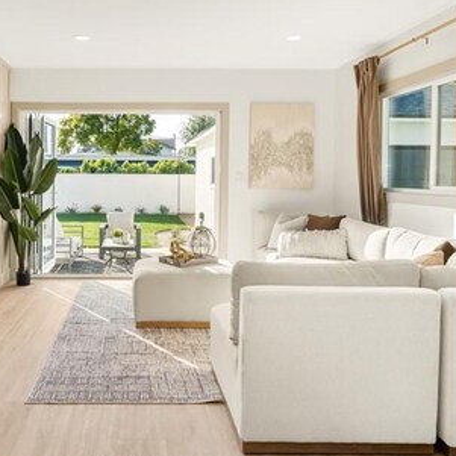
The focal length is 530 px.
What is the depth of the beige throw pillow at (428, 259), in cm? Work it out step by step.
Edges: (412, 259), (447, 256)
True size ≈ 20.0 cm
Size in the image = √((447 - 412)² + (259 - 256)²) = 35 px
Depth = focal length · true size / size in the image = 530 · 20.0 / 35 = 302.9 cm
